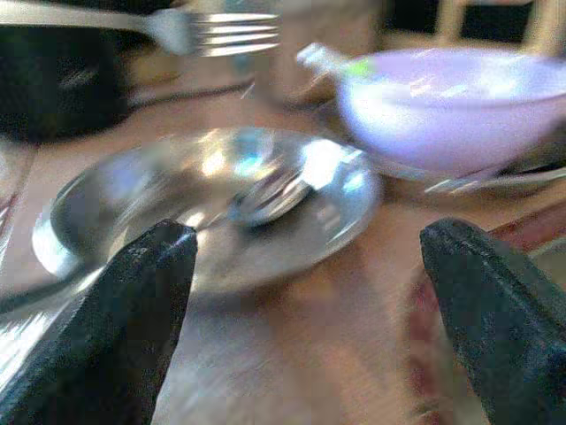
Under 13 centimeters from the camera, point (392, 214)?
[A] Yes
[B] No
B

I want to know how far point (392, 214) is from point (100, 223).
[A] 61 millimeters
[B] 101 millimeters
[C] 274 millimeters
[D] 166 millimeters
D

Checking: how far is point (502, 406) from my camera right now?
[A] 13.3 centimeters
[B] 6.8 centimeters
B

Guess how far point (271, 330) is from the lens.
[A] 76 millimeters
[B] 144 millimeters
B

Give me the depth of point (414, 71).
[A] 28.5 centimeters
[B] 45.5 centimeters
A

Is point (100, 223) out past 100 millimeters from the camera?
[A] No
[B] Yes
B

